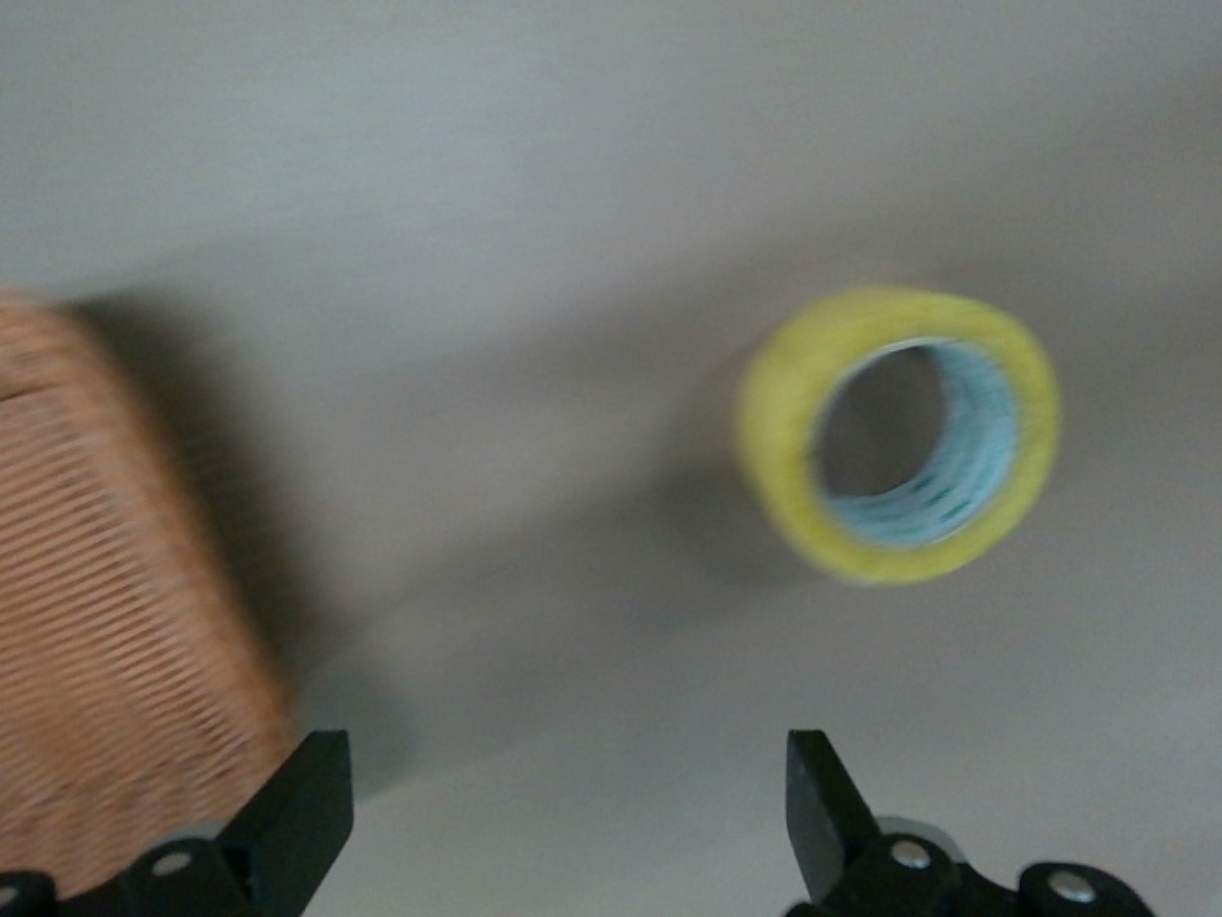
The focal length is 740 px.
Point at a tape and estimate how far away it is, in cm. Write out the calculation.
Location: (909, 533)
Opposite edges: (737, 435), (1058, 435)
Size in the image = 1058 - 737 = 321 px
Real size ~ 11.8 cm
Depth = focal length * real size / size in the image = 740 * 11.8 / 321 = 27.2 cm
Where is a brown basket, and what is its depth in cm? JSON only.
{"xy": [142, 715], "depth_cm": 32.5}
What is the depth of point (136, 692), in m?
0.321
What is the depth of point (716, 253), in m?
0.287
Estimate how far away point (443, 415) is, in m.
0.296
